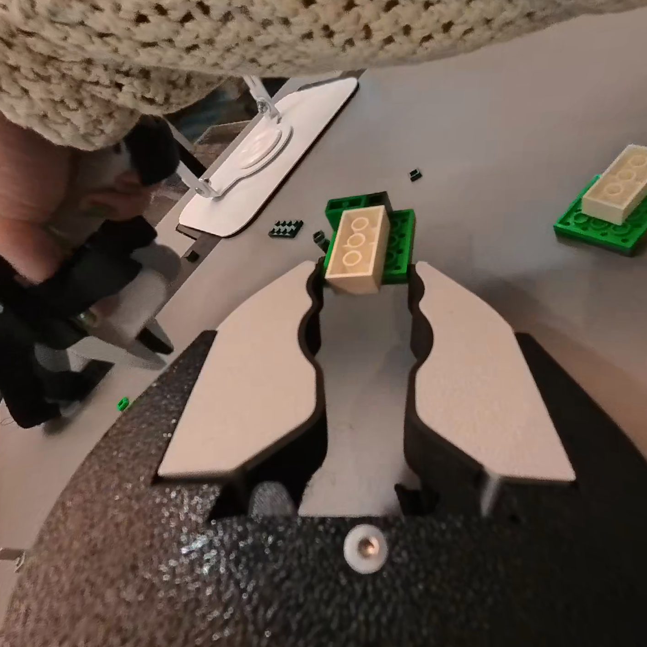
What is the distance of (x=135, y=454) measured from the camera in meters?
0.071

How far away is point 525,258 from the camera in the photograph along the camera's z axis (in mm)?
159

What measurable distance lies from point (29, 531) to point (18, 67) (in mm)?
300

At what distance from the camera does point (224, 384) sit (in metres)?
0.083

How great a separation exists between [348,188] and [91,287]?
0.592 ft

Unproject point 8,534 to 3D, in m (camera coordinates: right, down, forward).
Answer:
(-0.218, 0.145, 0.302)

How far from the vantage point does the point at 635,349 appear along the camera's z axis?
117mm

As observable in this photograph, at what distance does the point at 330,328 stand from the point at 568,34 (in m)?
0.254

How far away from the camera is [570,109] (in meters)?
0.184

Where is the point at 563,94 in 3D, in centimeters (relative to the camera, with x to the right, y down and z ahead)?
(14.3, -13.7, 19.3)

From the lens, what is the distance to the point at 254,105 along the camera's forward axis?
114.95 inches

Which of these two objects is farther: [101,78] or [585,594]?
[101,78]

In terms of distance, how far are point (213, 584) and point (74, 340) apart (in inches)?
7.53

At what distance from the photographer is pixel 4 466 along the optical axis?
1.209ft

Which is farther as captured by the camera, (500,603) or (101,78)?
(101,78)

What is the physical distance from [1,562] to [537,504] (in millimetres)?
359

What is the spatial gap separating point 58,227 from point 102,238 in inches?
0.78

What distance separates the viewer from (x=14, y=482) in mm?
340

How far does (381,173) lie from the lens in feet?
0.857

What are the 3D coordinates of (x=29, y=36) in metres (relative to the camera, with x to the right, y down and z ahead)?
(-0.075, -0.074, 0.097)
